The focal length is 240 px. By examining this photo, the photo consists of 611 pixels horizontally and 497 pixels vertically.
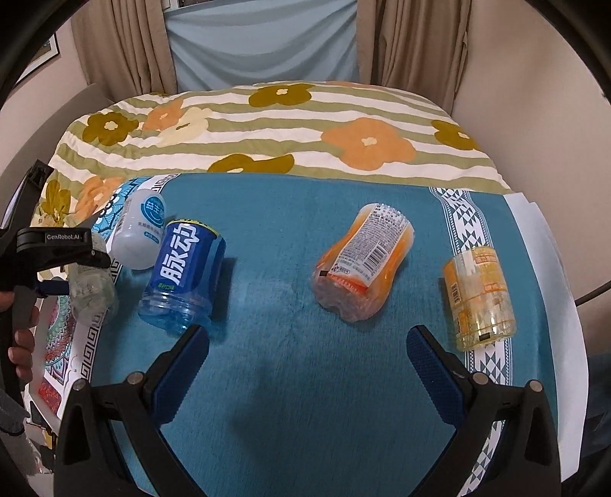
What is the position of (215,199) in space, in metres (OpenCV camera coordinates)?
(-0.116, -0.078, 0.275)

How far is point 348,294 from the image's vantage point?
0.16 metres

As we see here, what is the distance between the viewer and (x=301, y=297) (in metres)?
0.21

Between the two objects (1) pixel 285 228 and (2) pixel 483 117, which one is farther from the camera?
(2) pixel 483 117

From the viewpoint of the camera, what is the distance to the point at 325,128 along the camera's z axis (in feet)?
2.18

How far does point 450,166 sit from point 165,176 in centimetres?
70.6

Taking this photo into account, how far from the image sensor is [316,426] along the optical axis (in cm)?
15.3

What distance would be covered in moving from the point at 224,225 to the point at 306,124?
23.35 inches

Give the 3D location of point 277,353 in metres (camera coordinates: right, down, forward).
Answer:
(-0.024, 0.077, 0.185)

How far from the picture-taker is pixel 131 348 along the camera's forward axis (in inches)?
7.19

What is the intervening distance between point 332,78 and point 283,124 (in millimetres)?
783

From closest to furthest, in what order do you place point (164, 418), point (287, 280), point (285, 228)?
point (164, 418)
point (287, 280)
point (285, 228)

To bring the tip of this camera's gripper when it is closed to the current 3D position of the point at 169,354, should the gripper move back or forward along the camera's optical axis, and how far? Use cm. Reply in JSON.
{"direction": "back", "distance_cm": 5.3}

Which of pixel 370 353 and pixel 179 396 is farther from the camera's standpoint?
pixel 370 353

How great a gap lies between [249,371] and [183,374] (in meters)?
0.11

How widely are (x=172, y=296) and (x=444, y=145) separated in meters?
0.85

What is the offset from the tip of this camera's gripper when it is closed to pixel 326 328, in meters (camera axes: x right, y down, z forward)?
(0.016, 0.021, 0.065)

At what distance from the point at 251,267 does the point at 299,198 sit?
101 millimetres

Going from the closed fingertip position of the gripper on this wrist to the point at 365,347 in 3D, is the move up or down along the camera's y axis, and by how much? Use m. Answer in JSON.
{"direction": "down", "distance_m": 0.036}

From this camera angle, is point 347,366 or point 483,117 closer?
point 347,366

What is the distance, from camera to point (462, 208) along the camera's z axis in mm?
260

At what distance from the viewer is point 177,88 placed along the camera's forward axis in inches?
40.88

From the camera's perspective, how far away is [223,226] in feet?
0.83

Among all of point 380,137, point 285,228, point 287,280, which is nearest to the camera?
point 287,280

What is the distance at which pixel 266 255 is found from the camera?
0.23 metres

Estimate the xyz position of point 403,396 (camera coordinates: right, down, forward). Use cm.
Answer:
(8.1, 11.3, 16.2)

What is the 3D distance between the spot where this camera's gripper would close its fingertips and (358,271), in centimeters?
5.1
